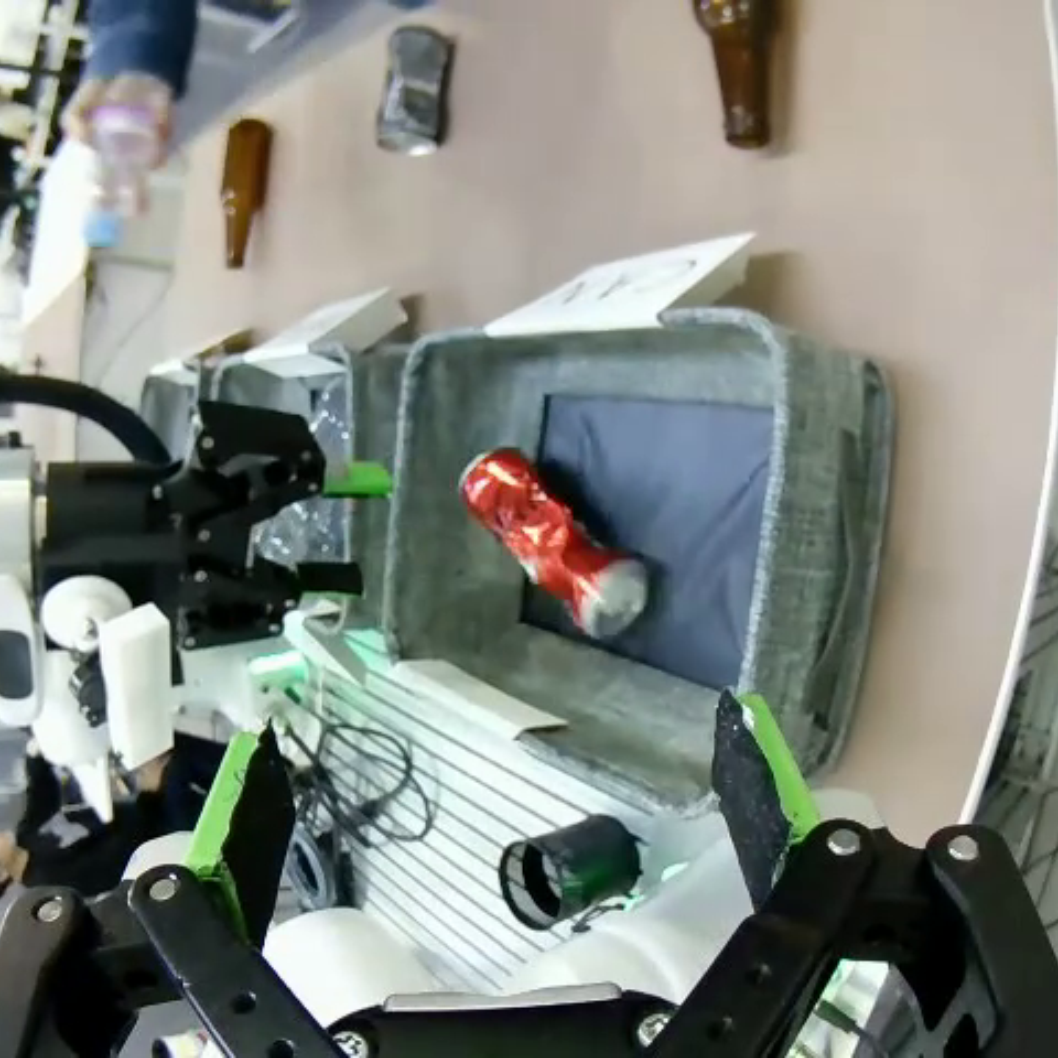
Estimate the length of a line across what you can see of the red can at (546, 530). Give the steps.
Actual size ≈ 13.5 cm
Edge pixels: (476, 460), (633, 618)
Apparent size = √((633 - 476)² + (618 - 460)²) = 223 px
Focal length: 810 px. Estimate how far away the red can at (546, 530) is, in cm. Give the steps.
Distance = focal length · actual size / apparent size = 810 · 13.5 / 223 = 49.0 cm
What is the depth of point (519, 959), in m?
0.806
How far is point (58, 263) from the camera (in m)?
2.064
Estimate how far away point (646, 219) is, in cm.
46.8
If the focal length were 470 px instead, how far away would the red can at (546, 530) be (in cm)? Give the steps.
Distance = focal length · actual size / apparent size = 470 · 13.5 / 223 = 28.5 cm
